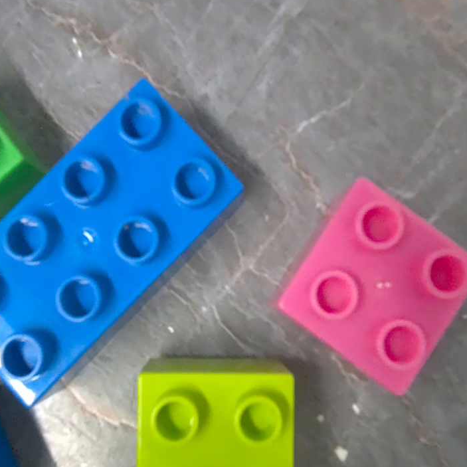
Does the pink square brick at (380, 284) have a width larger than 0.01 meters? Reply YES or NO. YES
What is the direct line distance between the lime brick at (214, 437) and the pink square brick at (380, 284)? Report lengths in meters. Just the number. 0.045
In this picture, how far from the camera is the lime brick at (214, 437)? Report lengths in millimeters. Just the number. 89
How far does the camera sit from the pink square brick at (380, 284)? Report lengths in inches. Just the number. 3.6
